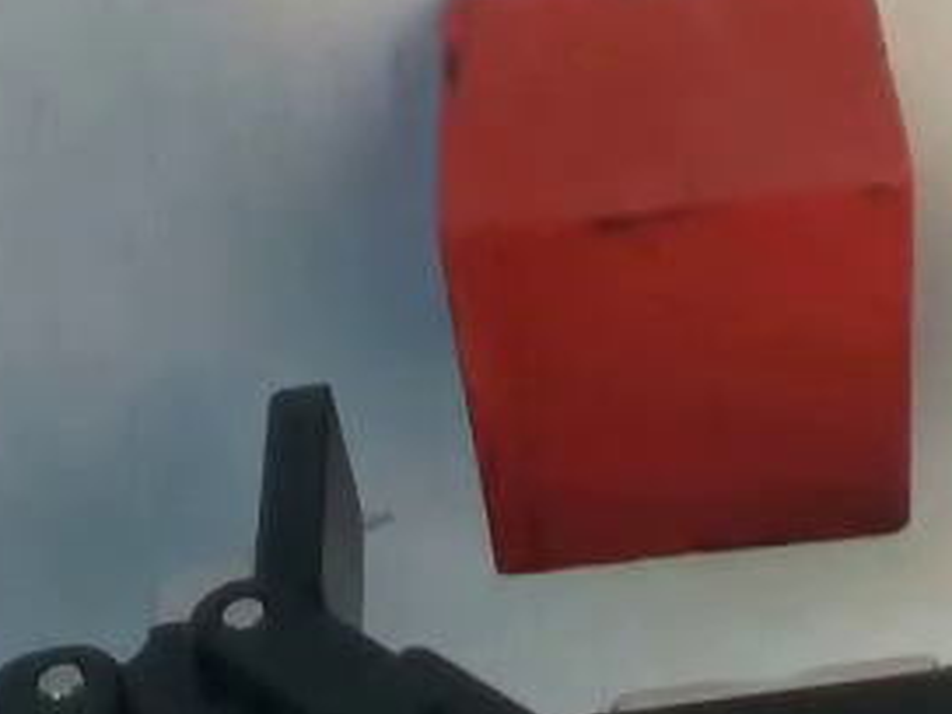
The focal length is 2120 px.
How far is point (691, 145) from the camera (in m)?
0.225
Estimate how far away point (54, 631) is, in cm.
33.0
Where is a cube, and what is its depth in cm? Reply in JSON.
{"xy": [673, 190], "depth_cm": 22.0}
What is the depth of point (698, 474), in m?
0.242
